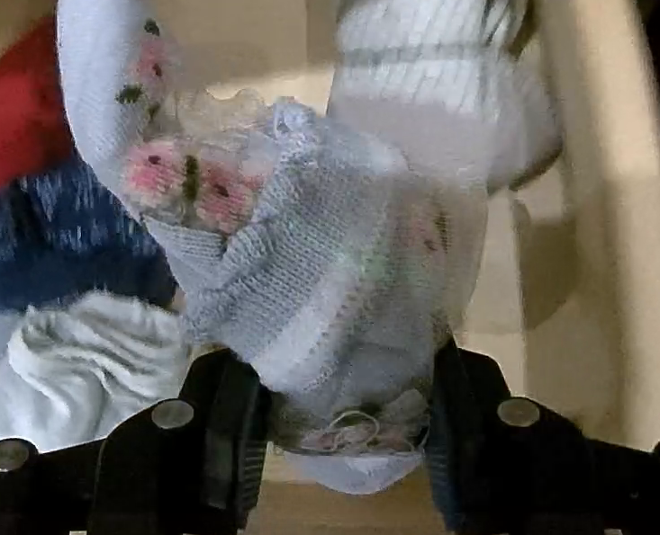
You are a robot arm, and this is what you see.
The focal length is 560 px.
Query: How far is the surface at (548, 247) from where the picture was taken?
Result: Roughly 19.8 cm
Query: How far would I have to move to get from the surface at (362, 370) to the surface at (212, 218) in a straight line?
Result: Roughly 3.9 cm
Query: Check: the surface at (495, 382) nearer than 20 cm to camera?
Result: Yes
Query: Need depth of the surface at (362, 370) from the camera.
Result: Roughly 10.3 cm
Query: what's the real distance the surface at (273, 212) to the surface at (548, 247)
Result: Roughly 13.9 cm
